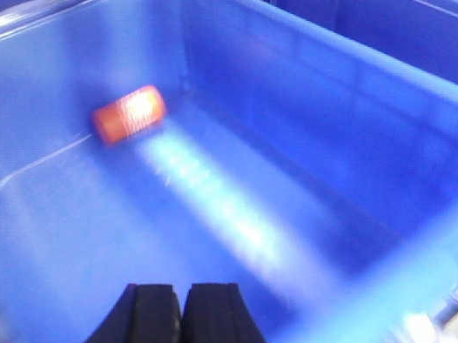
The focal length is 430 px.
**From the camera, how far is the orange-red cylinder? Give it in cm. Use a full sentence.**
The orange-red cylinder appears at a camera distance of 53.2 cm.

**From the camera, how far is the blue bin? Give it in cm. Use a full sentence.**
The blue bin appears at a camera distance of 49.1 cm.

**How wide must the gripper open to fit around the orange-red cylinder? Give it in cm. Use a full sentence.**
The width of the orange-red cylinder is 4.8 cm.

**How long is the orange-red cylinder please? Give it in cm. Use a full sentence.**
The real-world length of the orange-red cylinder comes to approximately 9.4 cm.

